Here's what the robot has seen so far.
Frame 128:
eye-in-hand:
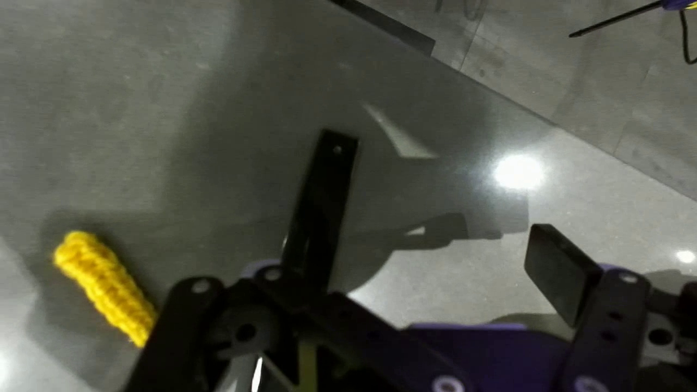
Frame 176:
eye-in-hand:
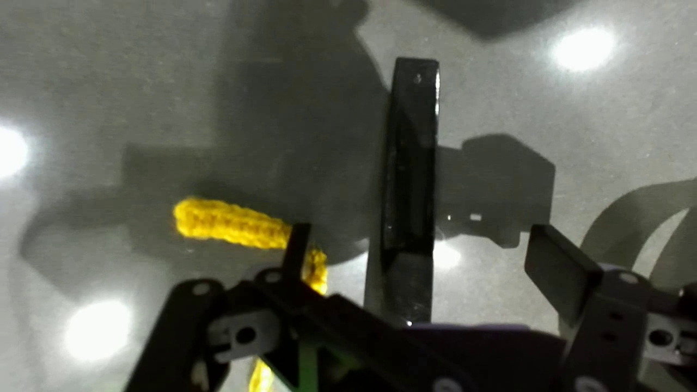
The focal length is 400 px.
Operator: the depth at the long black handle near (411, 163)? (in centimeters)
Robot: 15.5
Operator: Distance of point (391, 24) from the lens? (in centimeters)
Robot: 14.4
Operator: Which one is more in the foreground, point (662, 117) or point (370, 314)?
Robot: point (370, 314)
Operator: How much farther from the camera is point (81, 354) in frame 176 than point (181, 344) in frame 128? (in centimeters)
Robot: 7.4
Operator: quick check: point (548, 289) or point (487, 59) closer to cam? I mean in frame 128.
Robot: point (548, 289)
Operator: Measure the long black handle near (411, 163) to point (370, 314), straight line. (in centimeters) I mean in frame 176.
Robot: 7.8
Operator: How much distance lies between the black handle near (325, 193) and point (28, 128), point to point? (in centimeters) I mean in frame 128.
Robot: 10.5
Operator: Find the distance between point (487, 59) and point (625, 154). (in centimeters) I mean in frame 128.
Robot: 58.7
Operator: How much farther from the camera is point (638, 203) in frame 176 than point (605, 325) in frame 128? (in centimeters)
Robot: 8.6
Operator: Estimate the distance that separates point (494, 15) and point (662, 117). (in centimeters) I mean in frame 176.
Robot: 8.6
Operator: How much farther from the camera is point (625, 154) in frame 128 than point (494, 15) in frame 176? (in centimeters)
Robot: 116.0
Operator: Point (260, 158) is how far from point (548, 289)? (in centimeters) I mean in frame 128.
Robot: 11.8
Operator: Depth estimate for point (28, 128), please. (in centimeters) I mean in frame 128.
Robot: 13.6
